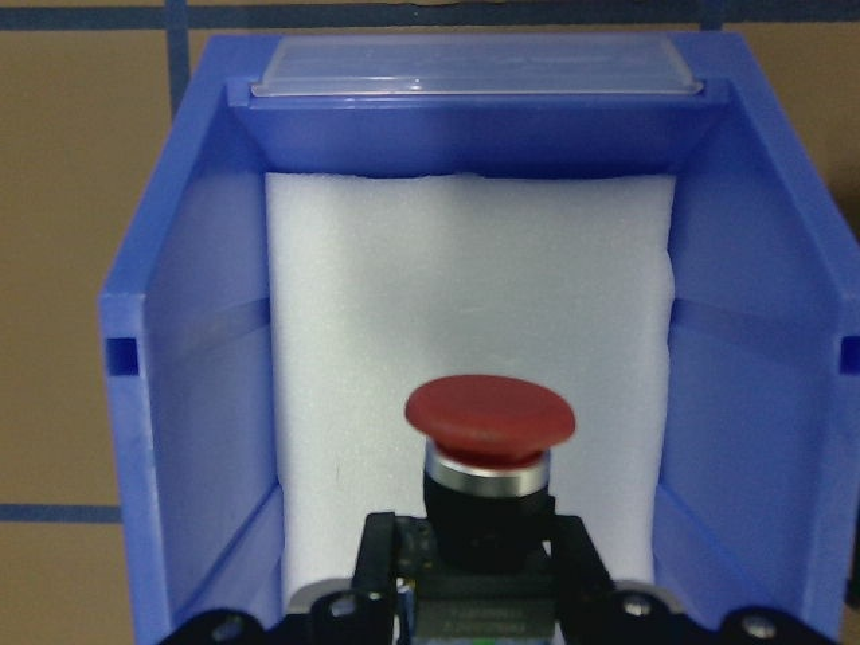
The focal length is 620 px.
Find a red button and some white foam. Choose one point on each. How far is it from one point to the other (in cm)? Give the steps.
Red button: at (493, 422), depth: about 13.2 cm
White foam: at (410, 281), depth: about 26.5 cm
Offset in the image plane: about 4.5 cm
Depth offset = 26.5 - 13.2 = 13.3 cm
Distance = sqrt(offset in the image plane^2 + depth offset^2) = sqrt(4.5^2 + 13.3^2) = 14.0 cm
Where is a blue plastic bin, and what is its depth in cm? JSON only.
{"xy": [757, 491], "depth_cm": 19.7}
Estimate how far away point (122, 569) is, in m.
0.319
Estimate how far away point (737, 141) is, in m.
0.210
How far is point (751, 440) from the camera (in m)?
0.200
